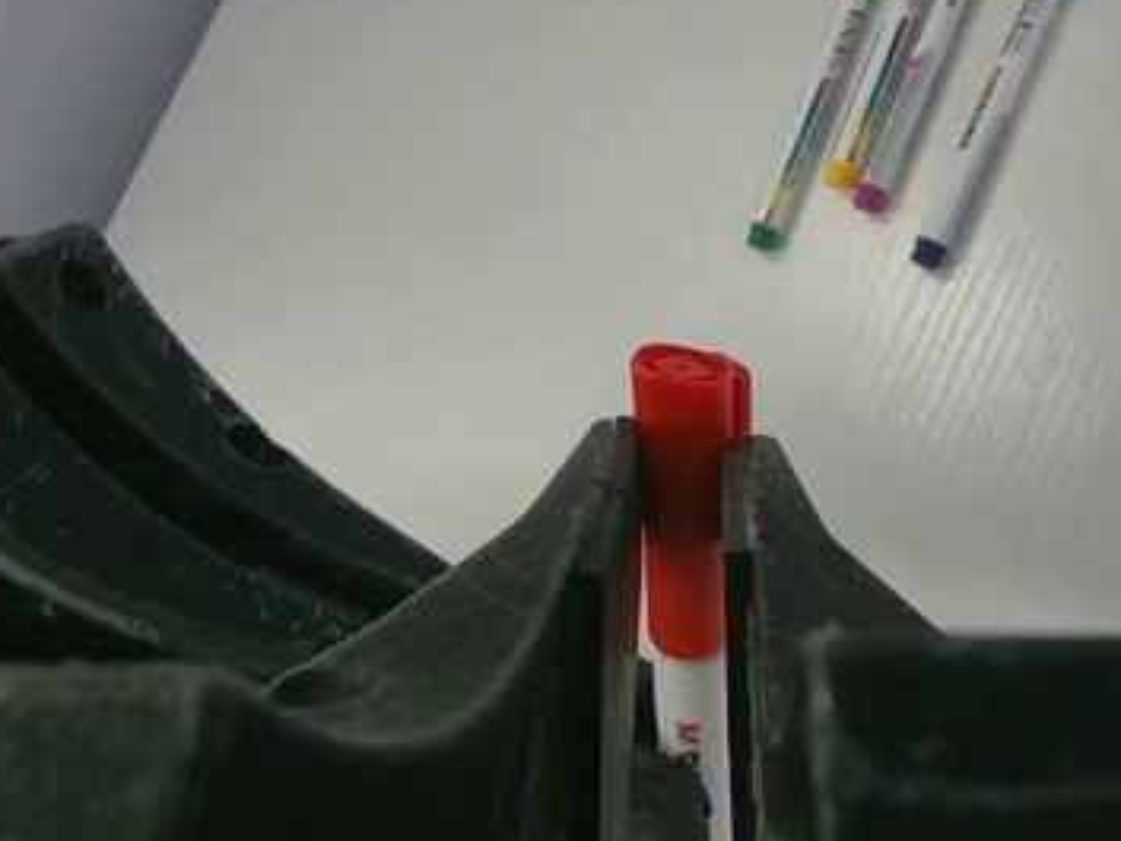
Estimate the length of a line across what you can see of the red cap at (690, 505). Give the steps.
Real span ≈ 3.8 cm
Edge pixels: (690, 350), (690, 658)
Span in pixels = 658 - 350 = 308 px
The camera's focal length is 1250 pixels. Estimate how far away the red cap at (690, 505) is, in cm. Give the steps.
Depth = focal length * real span / span in pixels = 1250 * 3.8 / 308 = 15.4 cm
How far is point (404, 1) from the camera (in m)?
0.62
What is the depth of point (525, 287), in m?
0.50
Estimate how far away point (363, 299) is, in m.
0.55
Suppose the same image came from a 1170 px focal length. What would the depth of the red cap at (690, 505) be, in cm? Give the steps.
Depth = focal length * real span / span in pixels = 1170 * 3.8 / 308 = 14.4 cm
